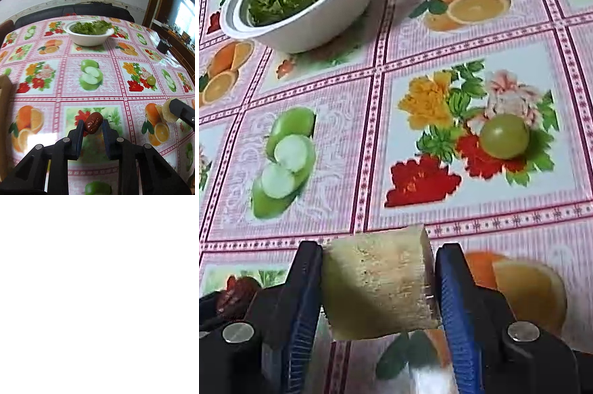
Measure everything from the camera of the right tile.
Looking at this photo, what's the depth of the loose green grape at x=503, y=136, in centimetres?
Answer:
19.0 centimetres
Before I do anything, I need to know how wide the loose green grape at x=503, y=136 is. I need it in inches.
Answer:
1.0 inches
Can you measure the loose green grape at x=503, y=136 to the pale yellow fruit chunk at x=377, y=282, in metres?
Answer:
0.108 metres
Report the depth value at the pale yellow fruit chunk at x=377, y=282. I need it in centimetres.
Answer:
11.0 centimetres
